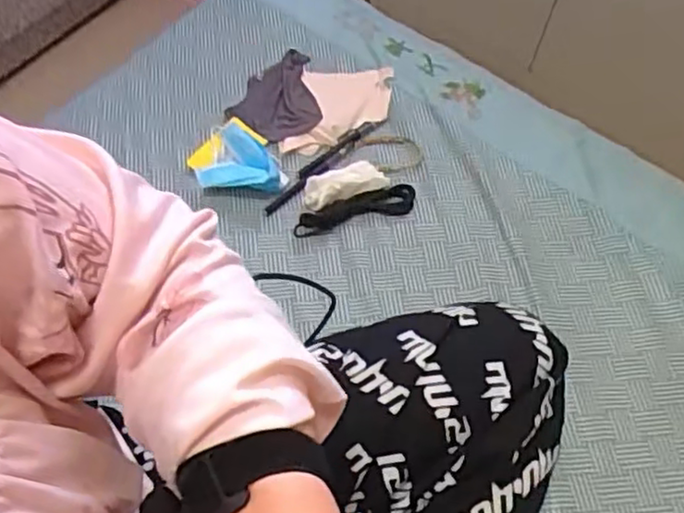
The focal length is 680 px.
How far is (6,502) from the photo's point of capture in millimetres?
285

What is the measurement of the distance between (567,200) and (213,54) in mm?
482

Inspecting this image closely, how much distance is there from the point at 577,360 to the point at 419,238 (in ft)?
0.697

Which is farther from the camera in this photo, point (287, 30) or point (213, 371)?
point (287, 30)

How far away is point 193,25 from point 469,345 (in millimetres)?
606

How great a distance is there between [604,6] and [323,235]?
0.976m

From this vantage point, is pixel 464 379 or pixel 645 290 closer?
pixel 464 379

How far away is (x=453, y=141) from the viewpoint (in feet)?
2.732

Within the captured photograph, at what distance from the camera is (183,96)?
33.89 inches

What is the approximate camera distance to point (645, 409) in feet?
2.203

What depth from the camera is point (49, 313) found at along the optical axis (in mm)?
298

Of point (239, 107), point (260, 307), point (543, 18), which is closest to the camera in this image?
point (260, 307)

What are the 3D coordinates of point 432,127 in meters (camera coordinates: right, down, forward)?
(0.111, -0.159, 0.840)

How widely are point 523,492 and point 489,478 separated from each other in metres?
0.032

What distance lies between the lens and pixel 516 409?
520mm

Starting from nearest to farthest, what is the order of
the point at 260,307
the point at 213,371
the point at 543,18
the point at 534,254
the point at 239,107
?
the point at 213,371 → the point at 260,307 → the point at 534,254 → the point at 239,107 → the point at 543,18

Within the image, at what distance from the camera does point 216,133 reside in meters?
0.803

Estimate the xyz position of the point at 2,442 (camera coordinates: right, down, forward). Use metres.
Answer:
(-0.146, 0.080, 0.292)

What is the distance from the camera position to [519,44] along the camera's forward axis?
1.672 metres

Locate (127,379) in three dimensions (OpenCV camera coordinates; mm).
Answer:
(-106, 60, 333)

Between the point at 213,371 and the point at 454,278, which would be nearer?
the point at 213,371

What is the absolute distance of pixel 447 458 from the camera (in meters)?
0.518

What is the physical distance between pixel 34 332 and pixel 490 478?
0.353m
